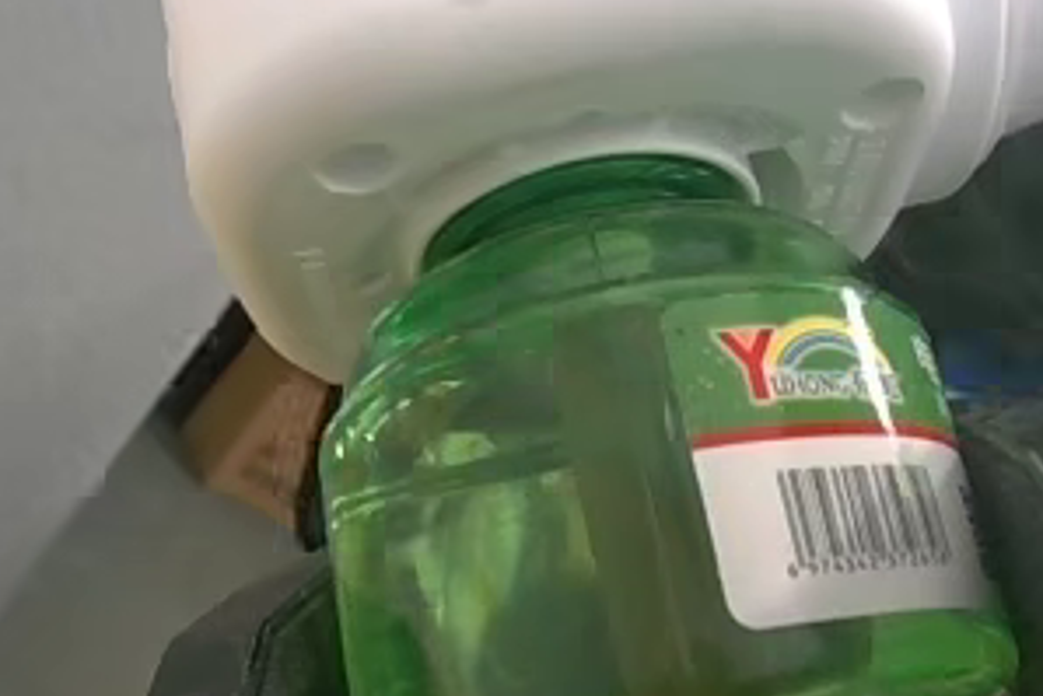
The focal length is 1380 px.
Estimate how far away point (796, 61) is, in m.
0.08
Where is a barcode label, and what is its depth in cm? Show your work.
Location: (827, 526)
Edge pixels: (832, 437), (850, 618)
Size in the image = √((850 − 832)² + (618 − 437)²) = 182 px
Actual size ≈ 1.0 cm
Depth = focal length × actual size ÷ size in the image = 1380 × 1.0 ÷ 182 = 7.6 cm
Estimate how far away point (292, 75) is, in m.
0.08
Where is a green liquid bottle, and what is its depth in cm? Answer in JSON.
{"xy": [649, 519], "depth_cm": 7.7}
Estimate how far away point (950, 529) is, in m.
0.08
